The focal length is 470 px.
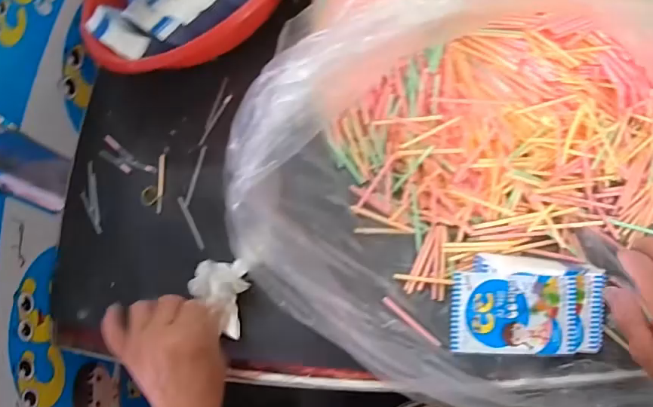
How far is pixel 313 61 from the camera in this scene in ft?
1.037

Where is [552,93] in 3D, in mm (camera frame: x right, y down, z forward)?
(201, -102, 378)

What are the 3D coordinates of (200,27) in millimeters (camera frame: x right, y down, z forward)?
(-136, -170, 438)

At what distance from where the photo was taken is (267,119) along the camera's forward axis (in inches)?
13.09

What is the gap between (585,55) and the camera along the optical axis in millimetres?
356

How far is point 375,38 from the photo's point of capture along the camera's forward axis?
0.302 meters

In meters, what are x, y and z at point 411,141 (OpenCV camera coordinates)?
(0.073, -0.054, 0.400)

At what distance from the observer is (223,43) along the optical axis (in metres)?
0.435

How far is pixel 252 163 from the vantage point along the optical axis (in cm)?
33.4

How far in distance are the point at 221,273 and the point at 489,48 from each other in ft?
1.031

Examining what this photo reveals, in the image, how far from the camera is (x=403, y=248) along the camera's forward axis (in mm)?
416

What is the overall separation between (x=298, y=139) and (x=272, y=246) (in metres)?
0.094

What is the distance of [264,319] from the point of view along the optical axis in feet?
1.390

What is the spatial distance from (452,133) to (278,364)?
26.2cm

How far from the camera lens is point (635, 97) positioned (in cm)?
35.7
